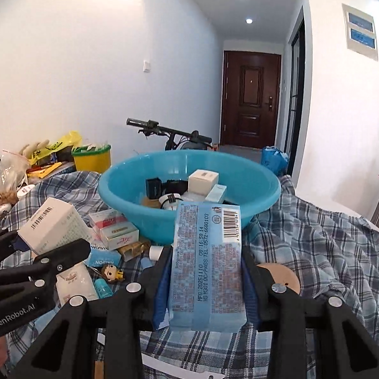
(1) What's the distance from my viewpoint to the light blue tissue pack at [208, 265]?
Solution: About 100mm.
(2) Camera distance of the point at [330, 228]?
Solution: The depth is 341mm.
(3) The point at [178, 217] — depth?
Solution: It's about 116mm away.
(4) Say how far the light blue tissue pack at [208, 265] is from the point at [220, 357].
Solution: Around 145mm, point to point.
